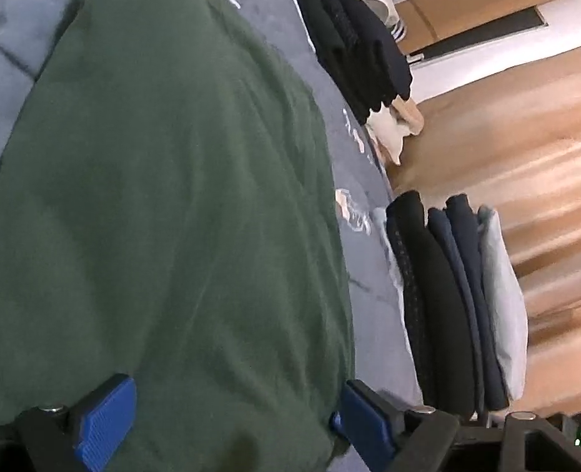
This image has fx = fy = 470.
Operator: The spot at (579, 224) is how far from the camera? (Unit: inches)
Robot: 57.5 in
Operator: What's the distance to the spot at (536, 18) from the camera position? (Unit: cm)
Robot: 186.5 cm
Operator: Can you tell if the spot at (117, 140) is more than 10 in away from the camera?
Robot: no
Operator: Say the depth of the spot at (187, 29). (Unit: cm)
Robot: 19.0 cm
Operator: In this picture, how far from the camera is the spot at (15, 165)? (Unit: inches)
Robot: 5.3 in
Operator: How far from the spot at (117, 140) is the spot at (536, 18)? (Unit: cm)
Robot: 237.7 cm
